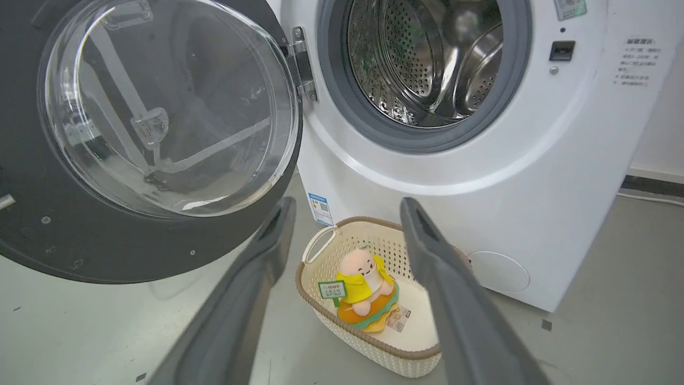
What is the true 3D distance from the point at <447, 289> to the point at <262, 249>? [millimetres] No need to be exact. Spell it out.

fifty-eight millimetres

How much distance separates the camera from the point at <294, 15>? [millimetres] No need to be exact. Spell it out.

four hundred eighty-three millimetres

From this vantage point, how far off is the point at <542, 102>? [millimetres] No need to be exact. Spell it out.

three hundred thirty-two millimetres

